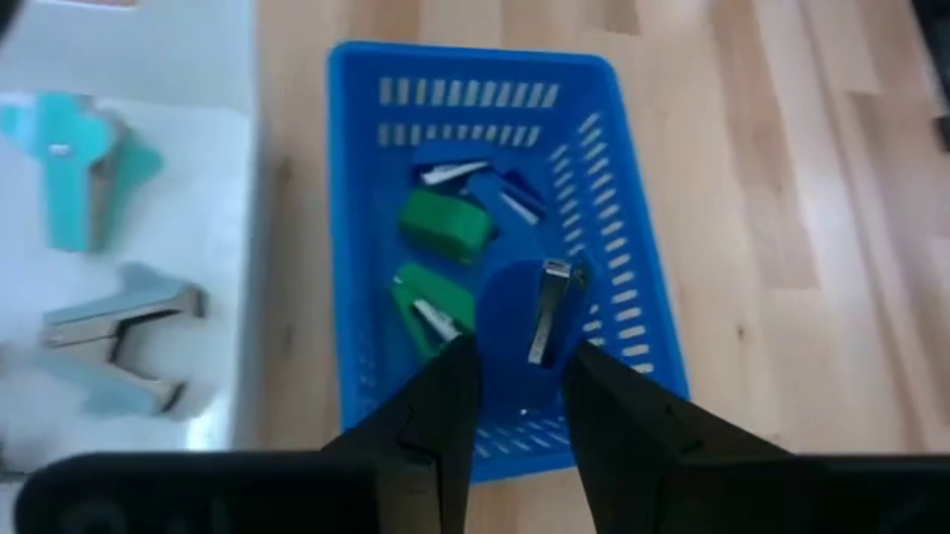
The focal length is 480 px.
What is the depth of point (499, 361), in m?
0.100
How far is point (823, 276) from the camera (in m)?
0.264
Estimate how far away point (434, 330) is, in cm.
19.0
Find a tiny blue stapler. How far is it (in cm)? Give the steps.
Position in the image: (83, 333)
Edge pixels: (98, 405), (137, 264)
Size in pixels = sqrt((137 - 98)^2 + (405 - 264)^2) = 146 px
Physical size ≈ 4.9 cm
Distance from the camera = focal length * physical size / size in pixels = 480 * 4.9 / 146 = 16.1 cm
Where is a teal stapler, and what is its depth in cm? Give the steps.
Position in the image: (97, 162)
Edge pixels: (57, 92), (114, 224)
Size in pixels = sqrt((114 - 57)^2 + (224 - 92)^2) = 144 px
Physical size ≈ 5.2 cm
Distance from the camera = focal length * physical size / size in pixels = 480 * 5.2 / 144 = 17.3 cm
